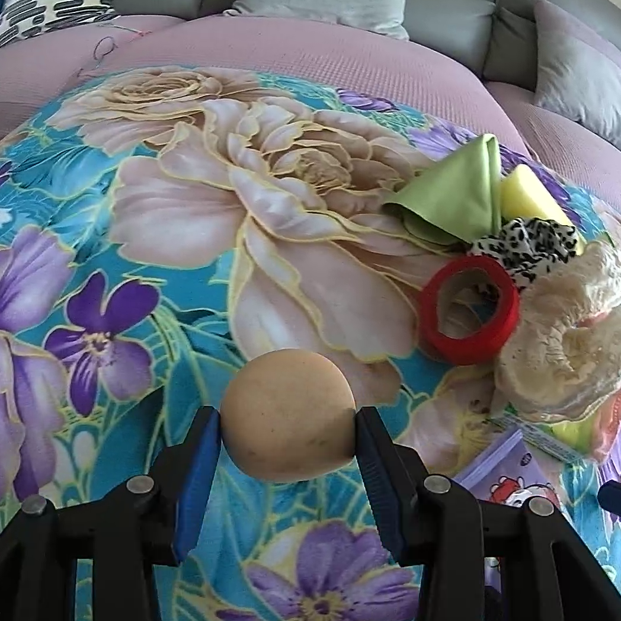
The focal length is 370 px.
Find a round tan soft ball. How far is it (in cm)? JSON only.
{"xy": [285, 413], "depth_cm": 11.5}
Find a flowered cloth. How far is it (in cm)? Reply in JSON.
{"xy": [78, 271], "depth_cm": 17.9}
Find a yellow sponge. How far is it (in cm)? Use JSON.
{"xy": [526, 194], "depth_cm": 18.5}
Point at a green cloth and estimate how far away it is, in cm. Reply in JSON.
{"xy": [457, 194], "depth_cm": 20.0}
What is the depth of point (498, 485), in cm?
12.7
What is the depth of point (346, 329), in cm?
18.1
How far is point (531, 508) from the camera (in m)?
0.062
